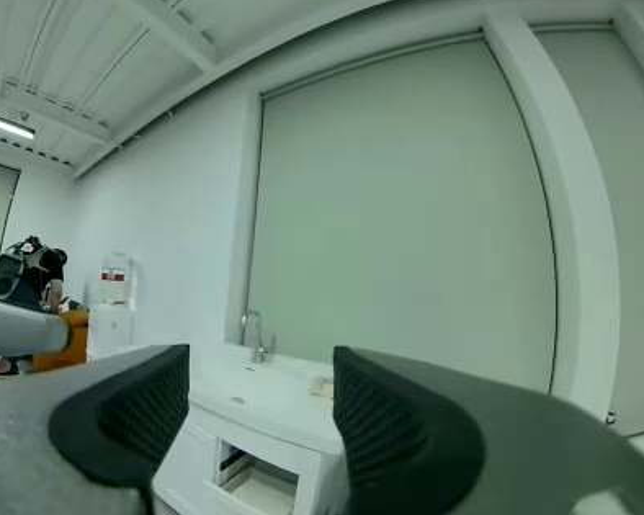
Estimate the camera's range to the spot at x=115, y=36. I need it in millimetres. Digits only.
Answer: 977
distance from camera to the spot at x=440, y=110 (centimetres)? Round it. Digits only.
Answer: 117
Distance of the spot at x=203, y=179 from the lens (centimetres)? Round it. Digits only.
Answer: 151
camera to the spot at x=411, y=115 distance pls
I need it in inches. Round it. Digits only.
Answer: 48
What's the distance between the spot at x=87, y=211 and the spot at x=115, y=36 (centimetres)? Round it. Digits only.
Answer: 256
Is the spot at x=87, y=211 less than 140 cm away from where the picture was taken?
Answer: No.
